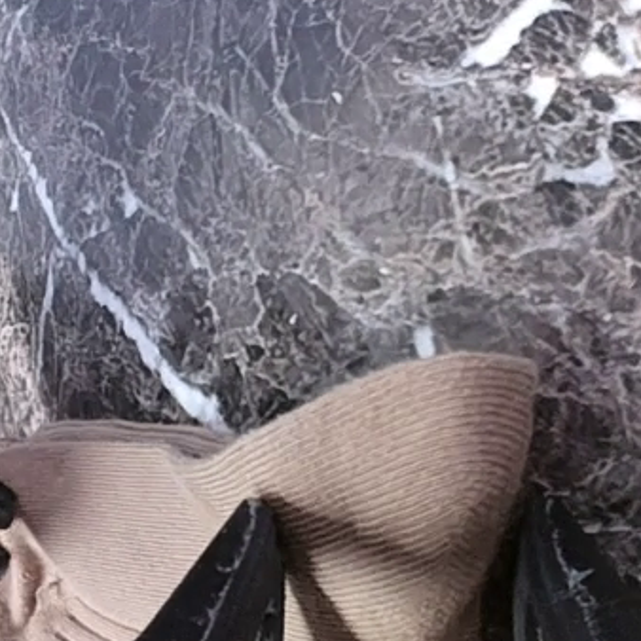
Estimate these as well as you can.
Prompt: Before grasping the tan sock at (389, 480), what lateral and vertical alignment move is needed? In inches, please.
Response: left: 0.0; up: 0.9

